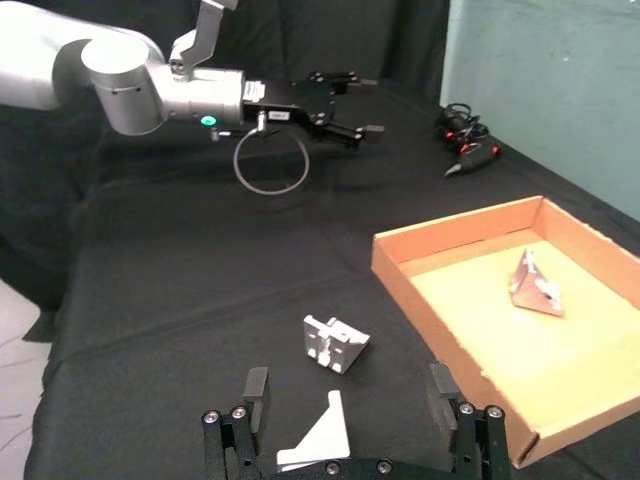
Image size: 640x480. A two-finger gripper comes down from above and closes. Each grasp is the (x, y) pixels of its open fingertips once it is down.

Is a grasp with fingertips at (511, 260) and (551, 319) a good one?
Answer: Yes

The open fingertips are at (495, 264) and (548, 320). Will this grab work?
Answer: Yes

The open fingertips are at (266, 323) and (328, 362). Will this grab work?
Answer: No

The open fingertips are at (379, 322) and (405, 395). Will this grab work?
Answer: No

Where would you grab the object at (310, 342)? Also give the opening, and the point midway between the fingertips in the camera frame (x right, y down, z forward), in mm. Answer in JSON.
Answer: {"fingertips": [[283, 336], [382, 366]], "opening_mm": 77, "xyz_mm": [9, 82, 293]}

